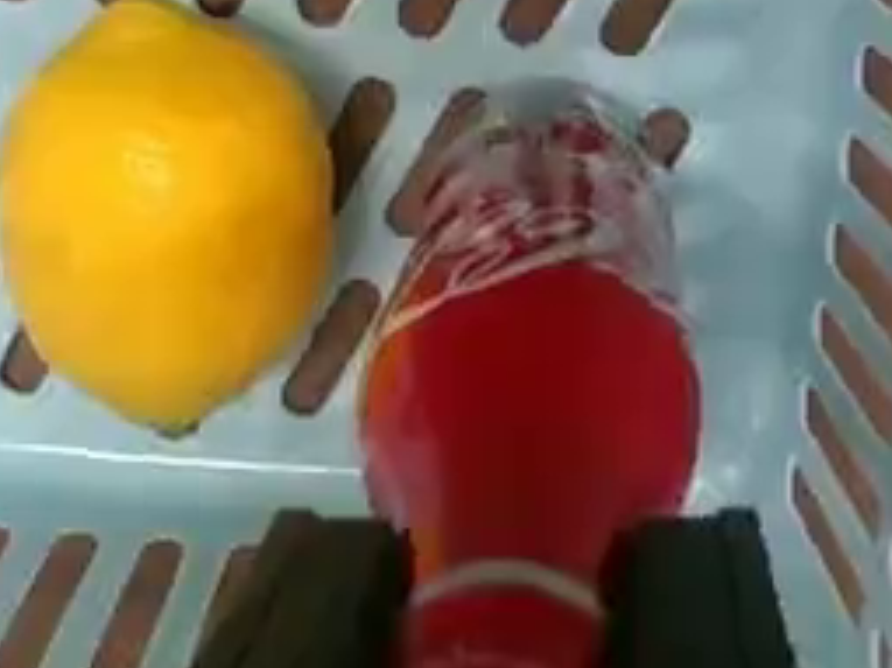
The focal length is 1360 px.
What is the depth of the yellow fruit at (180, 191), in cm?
26.3
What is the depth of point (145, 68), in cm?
24.9
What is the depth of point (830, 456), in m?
0.284
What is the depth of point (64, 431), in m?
0.316
